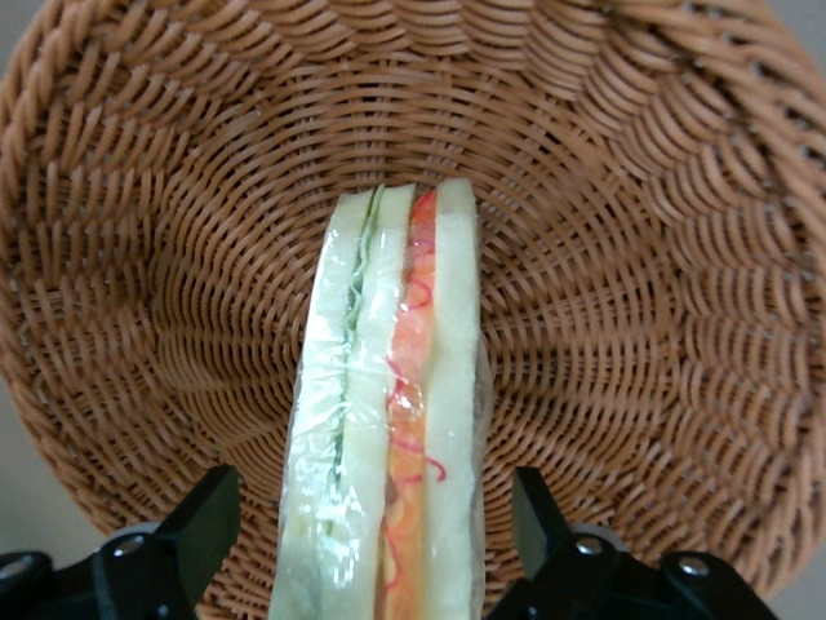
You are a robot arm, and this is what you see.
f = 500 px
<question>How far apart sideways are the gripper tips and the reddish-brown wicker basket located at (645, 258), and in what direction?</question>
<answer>Right by 9.4 cm</answer>
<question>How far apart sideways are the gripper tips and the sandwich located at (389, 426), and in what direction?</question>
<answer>Right by 0.5 cm</answer>
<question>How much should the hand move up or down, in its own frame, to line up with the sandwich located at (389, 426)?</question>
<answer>Up by 2.8 cm</answer>
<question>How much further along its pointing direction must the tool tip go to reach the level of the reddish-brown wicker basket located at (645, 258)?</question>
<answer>Roughly 2.5 cm</answer>
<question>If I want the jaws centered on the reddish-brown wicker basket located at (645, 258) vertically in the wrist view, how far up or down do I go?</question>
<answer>Up by 7.0 cm</answer>
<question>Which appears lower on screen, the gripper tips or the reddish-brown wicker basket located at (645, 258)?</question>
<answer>The gripper tips</answer>
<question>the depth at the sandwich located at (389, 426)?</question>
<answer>Roughly 13.2 cm</answer>
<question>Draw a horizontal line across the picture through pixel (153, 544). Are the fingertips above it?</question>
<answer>Yes</answer>
